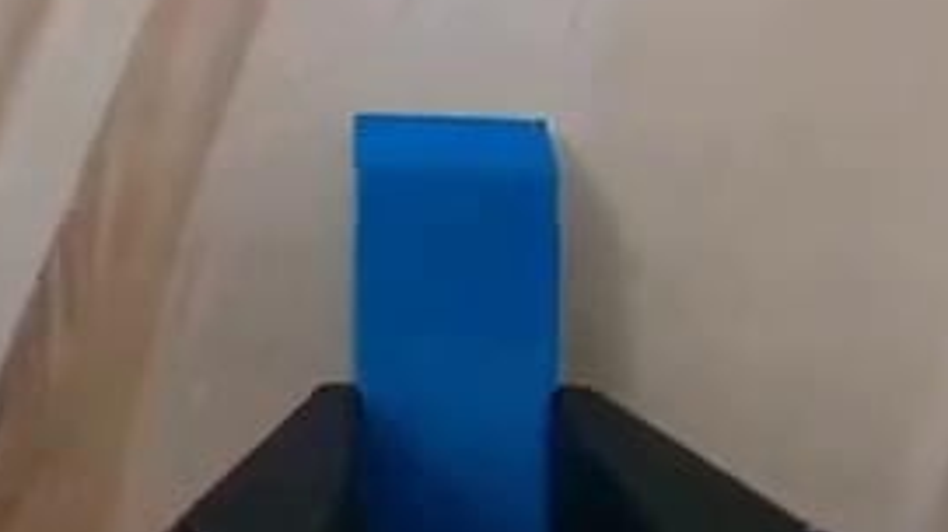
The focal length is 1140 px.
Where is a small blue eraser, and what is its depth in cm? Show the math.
Position in the image: (453, 309)
Endpoints: (355, 378), (557, 378)
Size in the image = 557 - 355 = 202 px
Actual size: about 1.8 cm
Depth = focal length * actual size / size in the image = 1140 * 1.8 / 202 = 10.2 cm
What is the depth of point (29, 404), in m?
0.112
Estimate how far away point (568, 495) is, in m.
0.095
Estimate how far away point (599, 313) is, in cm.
11.8
